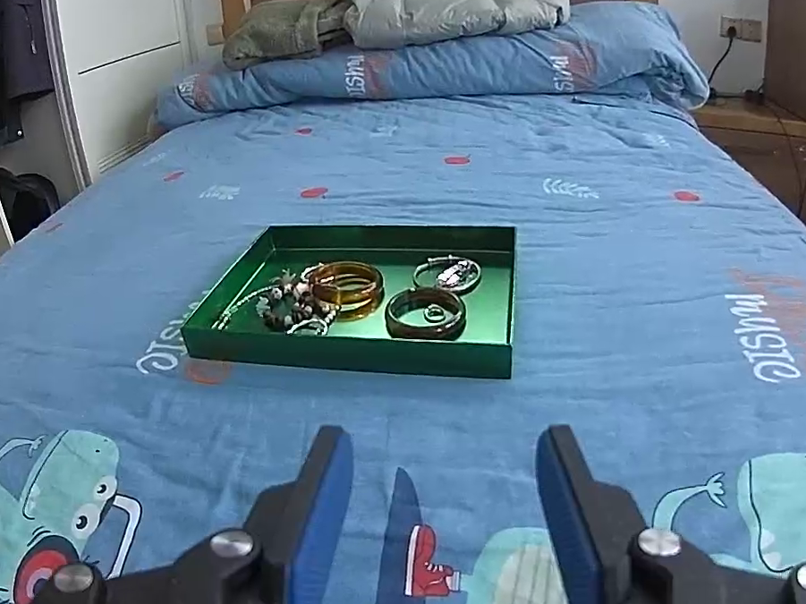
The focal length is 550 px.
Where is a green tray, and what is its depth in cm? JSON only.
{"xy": [360, 343], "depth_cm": 44.3}
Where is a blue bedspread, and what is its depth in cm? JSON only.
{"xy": [723, 371], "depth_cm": 42.4}
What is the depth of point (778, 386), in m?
0.399
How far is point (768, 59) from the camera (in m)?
1.649
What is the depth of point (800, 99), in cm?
146.5
